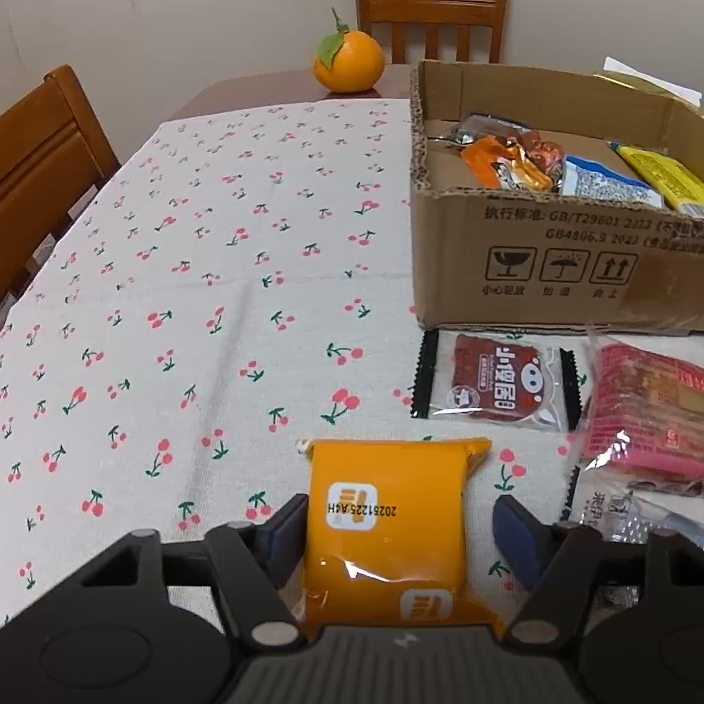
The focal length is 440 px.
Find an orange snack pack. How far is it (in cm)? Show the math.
Location: (387, 523)
Edges: (306, 535), (465, 534)
Apparent size = √((465 − 306)² + (535 − 534)²) = 159 px
True size ≈ 4.9 cm
Distance = focal length × true size / apparent size = 440 × 4.9 / 159 = 13.6 cm
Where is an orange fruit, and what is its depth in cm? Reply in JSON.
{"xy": [348, 63], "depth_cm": 36.6}
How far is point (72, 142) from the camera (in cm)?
31.2
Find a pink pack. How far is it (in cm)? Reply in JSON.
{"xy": [656, 410], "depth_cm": 16.3}
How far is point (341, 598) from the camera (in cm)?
12.4
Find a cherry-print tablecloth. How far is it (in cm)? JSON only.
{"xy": [203, 268], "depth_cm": 23.9}
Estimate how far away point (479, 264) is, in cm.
17.4
